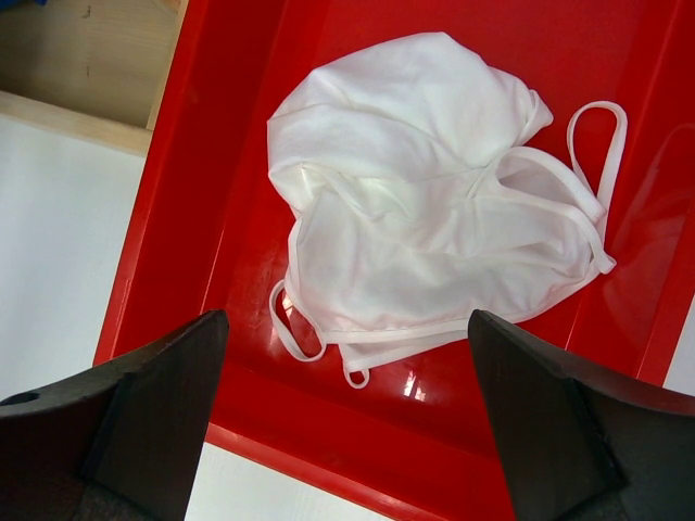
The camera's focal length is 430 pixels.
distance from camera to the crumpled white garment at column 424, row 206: 9.7 inches
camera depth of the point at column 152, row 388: 3.7 inches
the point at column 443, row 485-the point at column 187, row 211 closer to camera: the point at column 443, row 485
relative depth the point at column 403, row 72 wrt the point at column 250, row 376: -2.1 inches
